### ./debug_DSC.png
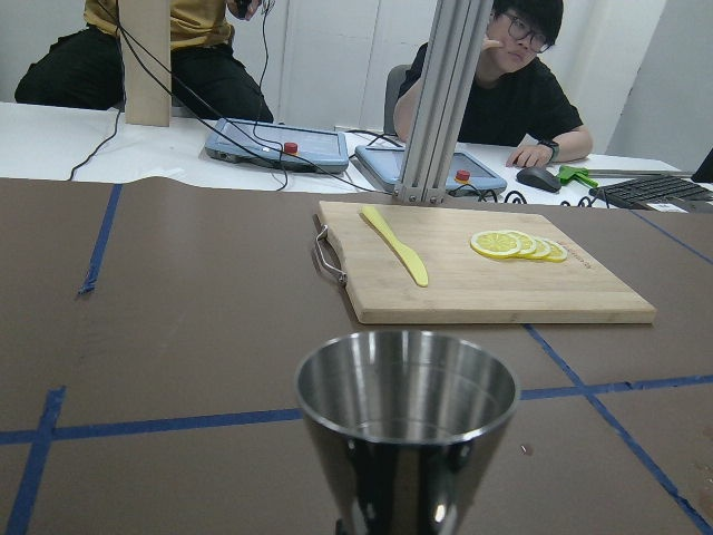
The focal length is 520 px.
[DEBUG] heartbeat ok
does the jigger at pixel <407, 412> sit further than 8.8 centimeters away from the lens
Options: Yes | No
Yes
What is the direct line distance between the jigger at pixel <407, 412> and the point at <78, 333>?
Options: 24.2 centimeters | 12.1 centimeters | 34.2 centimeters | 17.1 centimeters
34.2 centimeters
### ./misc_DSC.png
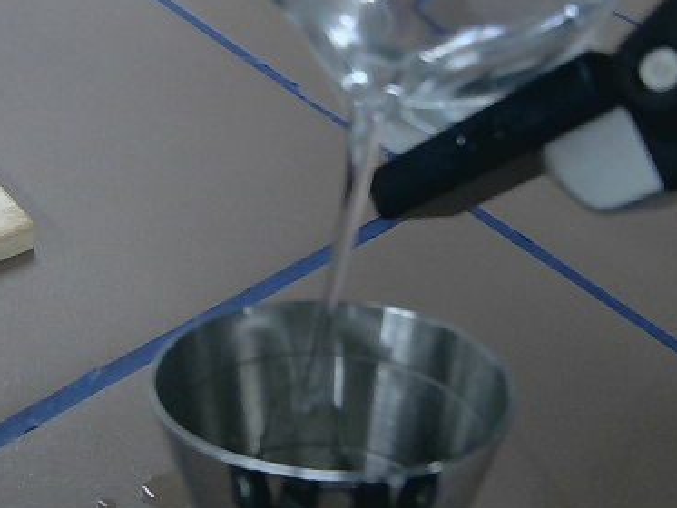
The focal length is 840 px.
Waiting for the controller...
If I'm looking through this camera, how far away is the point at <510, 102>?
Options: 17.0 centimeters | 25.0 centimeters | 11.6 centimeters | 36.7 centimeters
11.6 centimeters
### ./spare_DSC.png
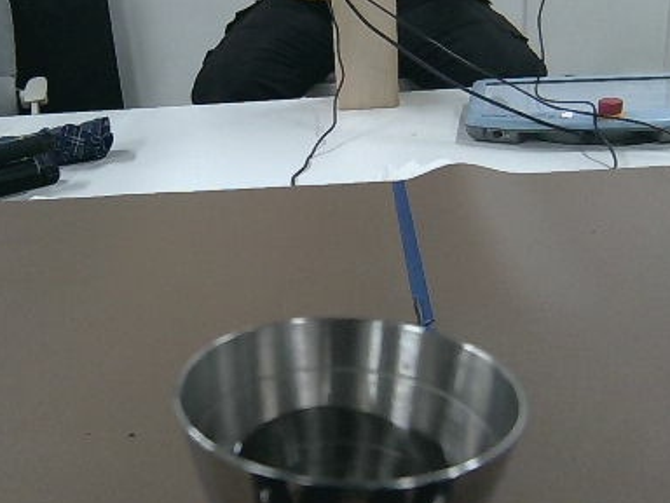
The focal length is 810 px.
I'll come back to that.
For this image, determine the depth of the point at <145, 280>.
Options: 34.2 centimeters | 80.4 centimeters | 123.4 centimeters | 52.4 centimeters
52.4 centimeters
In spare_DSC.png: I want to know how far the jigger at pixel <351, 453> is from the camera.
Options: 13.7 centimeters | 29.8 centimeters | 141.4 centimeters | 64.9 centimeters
13.7 centimeters
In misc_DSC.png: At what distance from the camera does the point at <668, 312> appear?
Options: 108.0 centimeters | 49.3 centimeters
49.3 centimeters
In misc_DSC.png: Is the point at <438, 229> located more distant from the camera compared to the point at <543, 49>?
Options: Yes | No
Yes
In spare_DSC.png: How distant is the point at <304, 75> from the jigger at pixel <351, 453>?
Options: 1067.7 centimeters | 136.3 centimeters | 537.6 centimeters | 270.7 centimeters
136.3 centimeters
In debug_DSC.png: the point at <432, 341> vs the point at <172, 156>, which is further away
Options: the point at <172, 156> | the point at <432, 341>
the point at <172, 156>
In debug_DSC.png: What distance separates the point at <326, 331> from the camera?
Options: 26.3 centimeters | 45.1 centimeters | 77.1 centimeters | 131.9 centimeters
45.1 centimeters
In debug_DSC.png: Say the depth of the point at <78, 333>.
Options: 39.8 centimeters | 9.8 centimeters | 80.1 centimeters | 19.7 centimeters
39.8 centimeters
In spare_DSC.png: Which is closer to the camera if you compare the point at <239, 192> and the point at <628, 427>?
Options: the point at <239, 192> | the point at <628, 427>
the point at <628, 427>
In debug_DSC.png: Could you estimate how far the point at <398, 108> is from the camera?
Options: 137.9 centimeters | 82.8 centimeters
137.9 centimeters
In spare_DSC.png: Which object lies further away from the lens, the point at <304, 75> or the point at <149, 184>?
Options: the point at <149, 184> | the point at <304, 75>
the point at <304, 75>
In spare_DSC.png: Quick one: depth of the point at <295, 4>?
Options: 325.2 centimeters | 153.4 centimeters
153.4 centimeters
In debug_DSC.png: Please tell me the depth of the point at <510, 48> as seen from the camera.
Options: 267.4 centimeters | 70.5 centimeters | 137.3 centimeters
137.3 centimeters
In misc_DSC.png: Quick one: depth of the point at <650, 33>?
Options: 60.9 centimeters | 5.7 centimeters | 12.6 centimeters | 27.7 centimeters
12.6 centimeters
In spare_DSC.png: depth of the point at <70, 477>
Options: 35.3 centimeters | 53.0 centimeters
35.3 centimeters
